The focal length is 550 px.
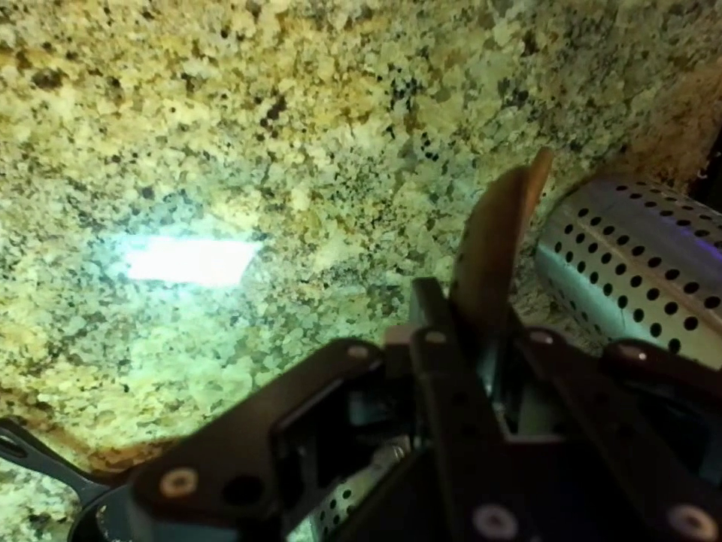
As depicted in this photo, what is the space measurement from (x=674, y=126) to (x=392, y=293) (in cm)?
24.5

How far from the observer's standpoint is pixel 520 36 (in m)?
0.355

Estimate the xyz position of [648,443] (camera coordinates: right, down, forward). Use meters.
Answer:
(0.043, 0.026, 0.083)

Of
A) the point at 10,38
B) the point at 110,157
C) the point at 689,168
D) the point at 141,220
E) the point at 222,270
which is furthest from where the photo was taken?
the point at 689,168

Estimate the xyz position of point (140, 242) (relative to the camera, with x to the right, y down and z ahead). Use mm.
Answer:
(-146, -19, 364)

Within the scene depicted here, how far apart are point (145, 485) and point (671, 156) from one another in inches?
17.94

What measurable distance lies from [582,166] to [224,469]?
393 millimetres

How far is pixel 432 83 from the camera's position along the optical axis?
0.357m

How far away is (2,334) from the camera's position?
0.374 metres

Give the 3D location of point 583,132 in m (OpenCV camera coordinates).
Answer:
(0.161, -0.100, 0.400)

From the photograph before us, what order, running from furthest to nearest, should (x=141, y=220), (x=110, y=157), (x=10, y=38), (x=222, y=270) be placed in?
(x=222, y=270) > (x=141, y=220) > (x=110, y=157) > (x=10, y=38)

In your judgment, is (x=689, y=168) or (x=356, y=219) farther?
(x=689, y=168)

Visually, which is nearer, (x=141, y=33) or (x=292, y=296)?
(x=141, y=33)

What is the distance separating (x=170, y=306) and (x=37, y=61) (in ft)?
0.562

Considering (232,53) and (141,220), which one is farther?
(141,220)

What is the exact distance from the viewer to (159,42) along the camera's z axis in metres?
0.311

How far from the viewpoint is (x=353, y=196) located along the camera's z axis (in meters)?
0.383

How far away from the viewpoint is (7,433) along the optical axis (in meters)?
0.374

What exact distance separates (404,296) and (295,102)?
0.172 meters

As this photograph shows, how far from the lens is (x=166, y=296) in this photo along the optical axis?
1.272ft

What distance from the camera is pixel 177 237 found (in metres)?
0.368

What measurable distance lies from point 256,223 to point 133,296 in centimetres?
10.1

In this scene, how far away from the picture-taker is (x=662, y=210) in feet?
1.178
